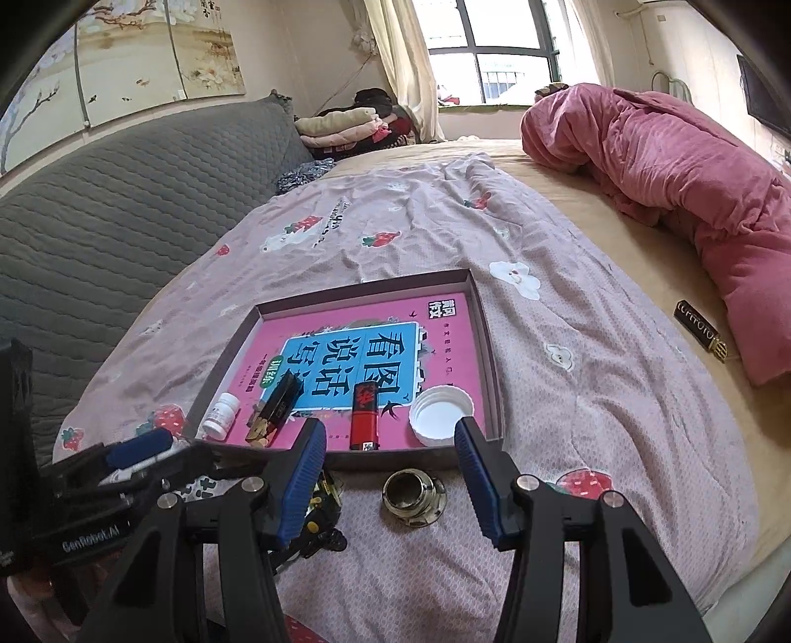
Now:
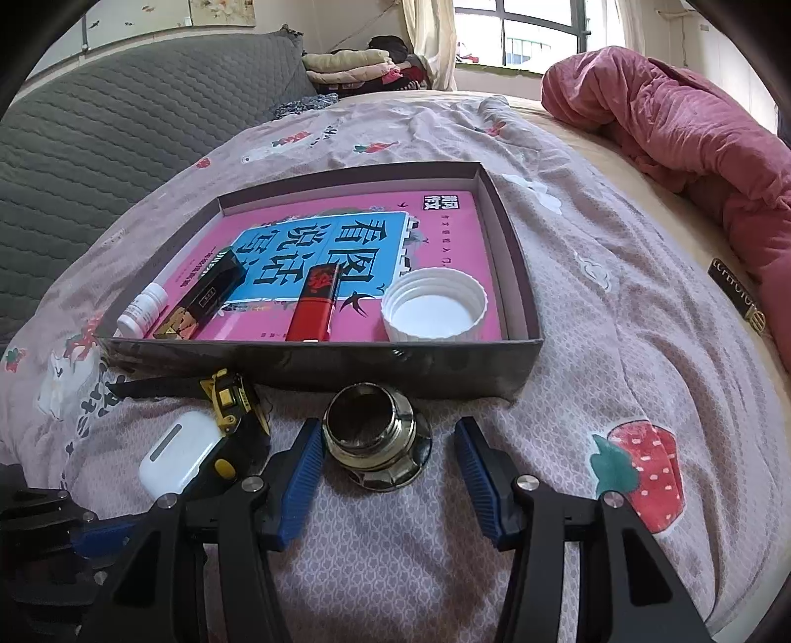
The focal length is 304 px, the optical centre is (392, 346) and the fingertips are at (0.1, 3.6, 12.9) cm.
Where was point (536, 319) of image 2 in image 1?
[507, 414]
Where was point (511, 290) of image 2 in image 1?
[492, 391]
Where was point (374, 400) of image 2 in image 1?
[409, 479]
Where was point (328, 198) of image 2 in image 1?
[351, 307]
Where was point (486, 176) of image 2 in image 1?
[474, 284]
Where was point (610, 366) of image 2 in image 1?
[560, 436]
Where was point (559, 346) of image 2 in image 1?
[523, 429]
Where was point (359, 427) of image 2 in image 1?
[404, 493]
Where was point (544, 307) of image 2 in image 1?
[514, 402]
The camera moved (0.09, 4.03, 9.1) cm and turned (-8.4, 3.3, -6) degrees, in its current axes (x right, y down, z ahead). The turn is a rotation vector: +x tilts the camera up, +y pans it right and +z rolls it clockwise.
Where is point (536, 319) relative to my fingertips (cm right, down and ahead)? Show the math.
Same point in image 1: (507, 414)
Lens distortion: too large to triangulate
Depth by eye ≈ 11.2 cm
Right of the camera ≈ 5.8 cm
Down from the camera ≈ -1.1 cm
From the fingertips = (right, down, depth) - fingertips = (5.8, -1.1, 11.2) - (0.1, 3.6, 12.9) = (5.7, -4.7, -1.7) cm
Between the fingers? no
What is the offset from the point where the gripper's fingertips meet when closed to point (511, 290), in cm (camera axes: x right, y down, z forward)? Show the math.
Same point in image 1: (492, 391)
Lens distortion: too large to triangulate
Depth by eye ≈ 14.7 cm
Right of the camera ≈ 6.1 cm
Down from the camera ≈ -2.9 cm
From the fingertips = (right, down, depth) - fingertips = (6.1, -2.9, 14.7) - (0.1, 3.6, 12.9) = (6.0, -6.5, 1.8) cm
Between the fingers? no
